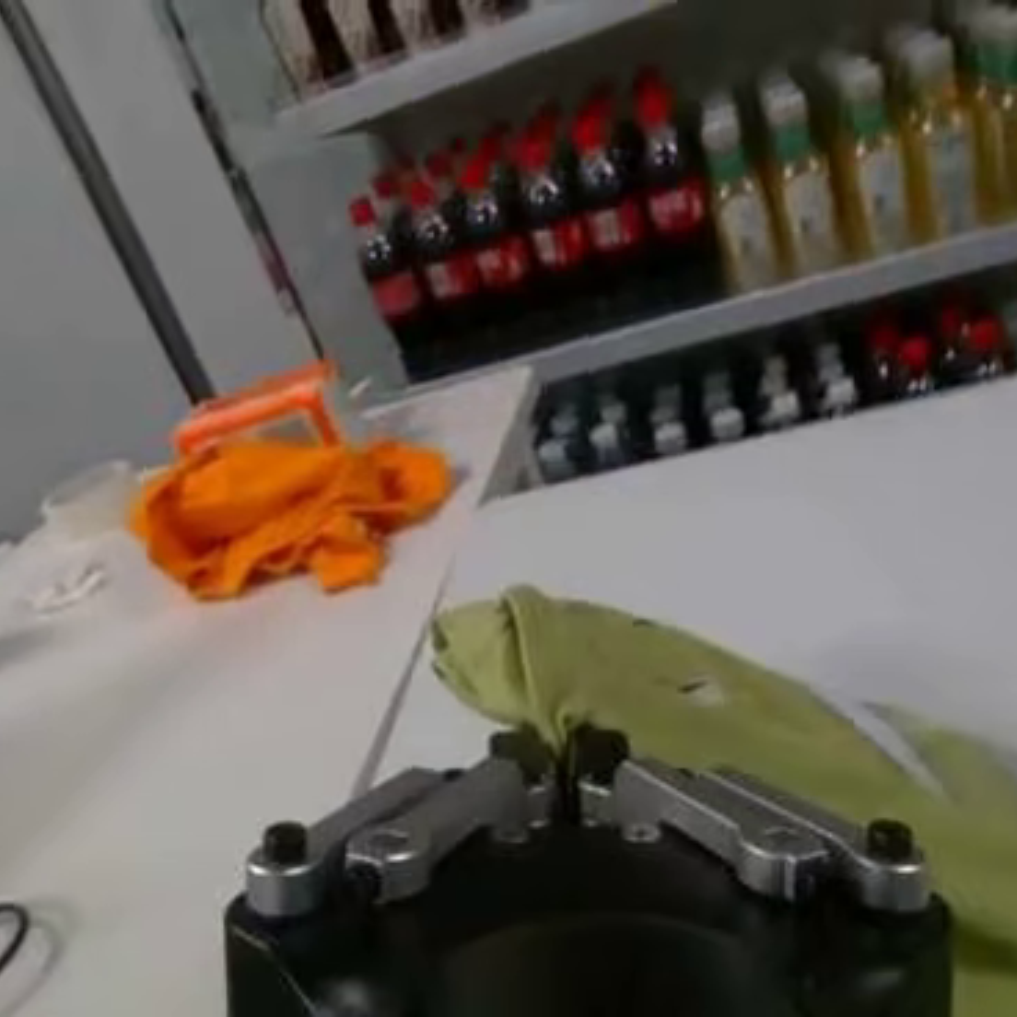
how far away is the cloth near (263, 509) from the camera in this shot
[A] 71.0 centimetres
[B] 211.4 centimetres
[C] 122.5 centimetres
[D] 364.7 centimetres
A
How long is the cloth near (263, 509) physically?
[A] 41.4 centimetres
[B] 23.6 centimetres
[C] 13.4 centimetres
B
